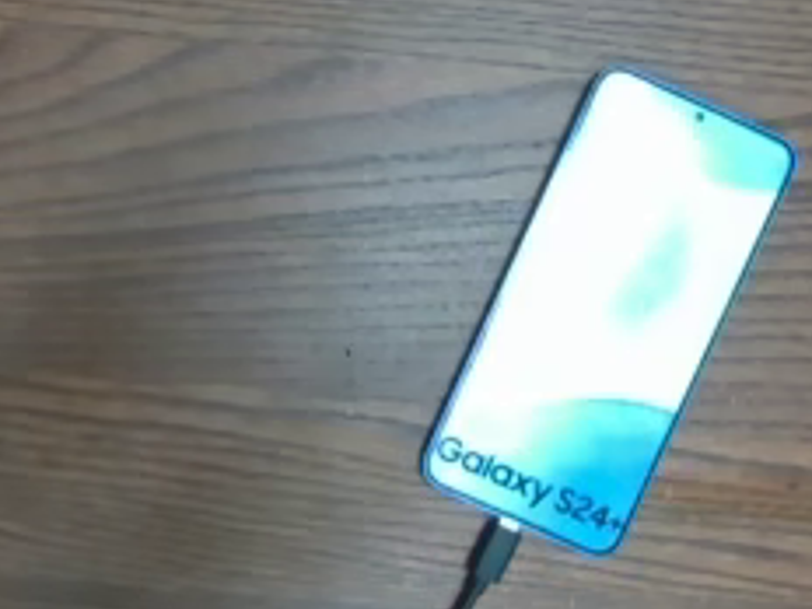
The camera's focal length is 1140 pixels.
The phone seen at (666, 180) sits 39 cm from the camera.
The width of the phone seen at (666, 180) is 8 cm.
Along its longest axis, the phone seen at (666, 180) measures 16 cm.
